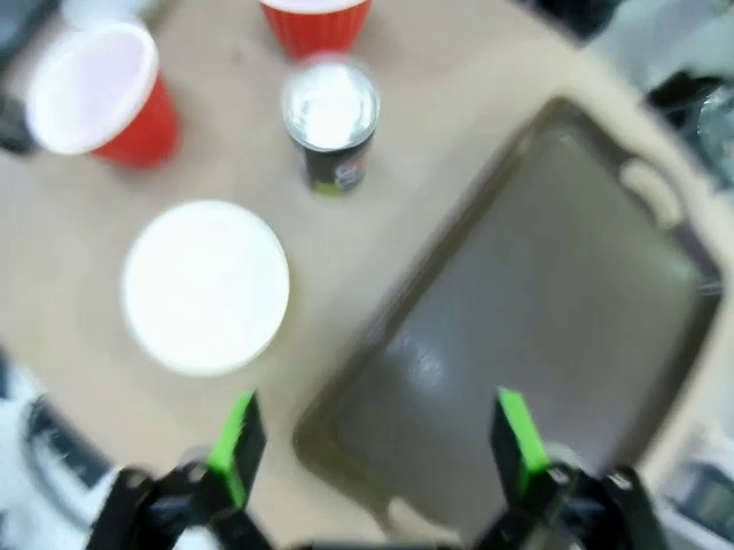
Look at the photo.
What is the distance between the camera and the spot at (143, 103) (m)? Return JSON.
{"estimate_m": 0.210}
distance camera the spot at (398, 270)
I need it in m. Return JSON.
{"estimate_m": 0.322}
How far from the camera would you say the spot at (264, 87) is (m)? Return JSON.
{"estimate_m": 0.318}
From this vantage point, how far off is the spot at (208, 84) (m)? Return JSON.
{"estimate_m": 0.313}
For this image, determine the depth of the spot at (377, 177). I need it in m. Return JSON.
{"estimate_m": 0.323}
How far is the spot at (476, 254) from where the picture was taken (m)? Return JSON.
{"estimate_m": 0.325}
